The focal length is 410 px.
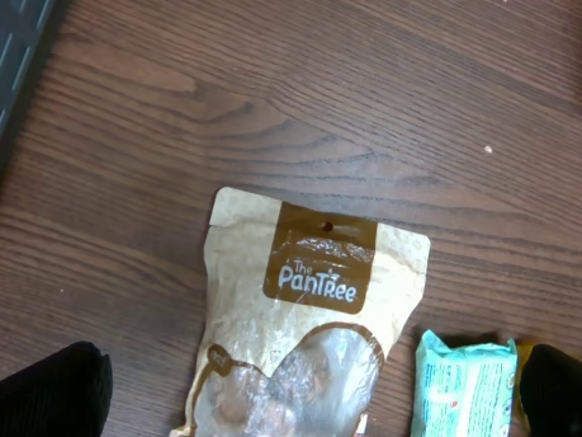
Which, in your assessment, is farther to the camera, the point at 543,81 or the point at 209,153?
the point at 543,81

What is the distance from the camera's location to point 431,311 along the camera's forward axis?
1.017 ft

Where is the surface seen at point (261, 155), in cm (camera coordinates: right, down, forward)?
(-2.0, -4.4, 29.1)

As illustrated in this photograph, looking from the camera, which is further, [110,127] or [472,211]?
[472,211]

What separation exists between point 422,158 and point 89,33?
0.245 meters

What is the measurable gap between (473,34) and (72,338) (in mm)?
360

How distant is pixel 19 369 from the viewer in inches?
11.20

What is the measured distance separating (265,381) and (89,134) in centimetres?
20.1

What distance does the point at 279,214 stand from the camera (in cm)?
27.9

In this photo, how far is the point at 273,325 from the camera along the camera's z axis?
0.862 feet

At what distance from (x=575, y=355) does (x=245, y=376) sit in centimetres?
26.8

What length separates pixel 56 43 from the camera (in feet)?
0.899

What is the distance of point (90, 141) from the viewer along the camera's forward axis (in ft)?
0.917

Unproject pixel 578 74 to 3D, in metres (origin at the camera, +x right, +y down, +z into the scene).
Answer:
(0.224, -0.112, 0.311)

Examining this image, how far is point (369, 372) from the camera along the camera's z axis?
286mm

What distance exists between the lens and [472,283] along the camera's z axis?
0.312m

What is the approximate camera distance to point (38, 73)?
10.62 inches

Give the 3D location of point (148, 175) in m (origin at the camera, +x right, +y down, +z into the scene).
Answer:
(-0.097, -0.029, 0.284)

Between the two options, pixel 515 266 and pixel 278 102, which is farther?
pixel 515 266

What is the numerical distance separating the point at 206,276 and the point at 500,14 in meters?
0.290

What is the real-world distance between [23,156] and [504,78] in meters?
0.345
